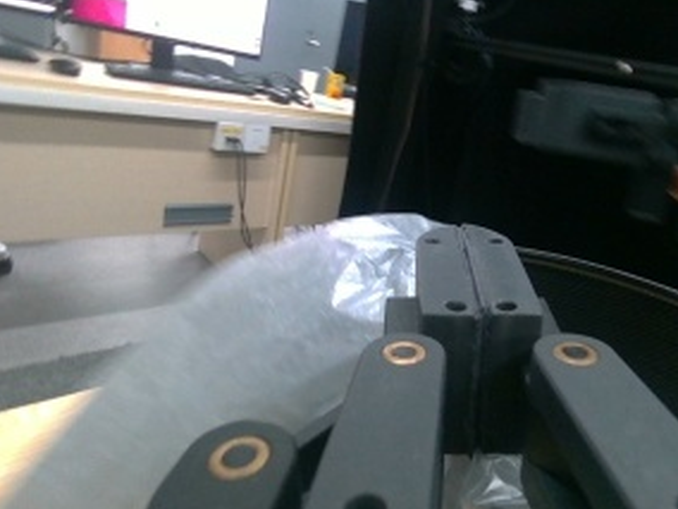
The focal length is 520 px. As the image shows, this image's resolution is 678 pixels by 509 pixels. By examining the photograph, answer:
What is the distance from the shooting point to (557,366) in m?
0.066

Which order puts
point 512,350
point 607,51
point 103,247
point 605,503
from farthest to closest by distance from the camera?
point 103,247 → point 607,51 → point 512,350 → point 605,503

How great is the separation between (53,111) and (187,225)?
46.7 cm

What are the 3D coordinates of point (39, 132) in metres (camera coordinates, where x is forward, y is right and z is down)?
(1.338, -0.713, -0.294)

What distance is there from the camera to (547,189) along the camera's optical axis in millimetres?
1359

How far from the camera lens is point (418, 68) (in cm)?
145.2

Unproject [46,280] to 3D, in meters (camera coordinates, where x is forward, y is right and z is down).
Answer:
(1.901, -0.983, 0.088)

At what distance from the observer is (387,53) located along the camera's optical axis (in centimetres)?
144.5

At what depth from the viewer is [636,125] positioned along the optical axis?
169mm

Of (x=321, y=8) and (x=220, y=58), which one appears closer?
(x=220, y=58)

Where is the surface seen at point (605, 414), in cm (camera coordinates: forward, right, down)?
(5.7, 3.1, 1.9)

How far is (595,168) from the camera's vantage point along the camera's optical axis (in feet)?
4.052

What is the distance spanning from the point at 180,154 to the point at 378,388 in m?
1.572

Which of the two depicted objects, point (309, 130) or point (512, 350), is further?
point (309, 130)

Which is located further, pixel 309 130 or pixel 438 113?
pixel 309 130

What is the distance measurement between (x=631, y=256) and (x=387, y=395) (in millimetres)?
1331

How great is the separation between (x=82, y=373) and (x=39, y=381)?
94 mm

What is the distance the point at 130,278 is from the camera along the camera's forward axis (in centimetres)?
200.4

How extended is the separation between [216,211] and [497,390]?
5.432 ft

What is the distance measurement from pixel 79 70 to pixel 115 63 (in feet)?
0.920

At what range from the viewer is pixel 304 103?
1.795 meters

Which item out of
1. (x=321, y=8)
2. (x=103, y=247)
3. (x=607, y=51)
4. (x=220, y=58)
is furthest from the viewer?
(x=321, y=8)

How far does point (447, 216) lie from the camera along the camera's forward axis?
1.669m
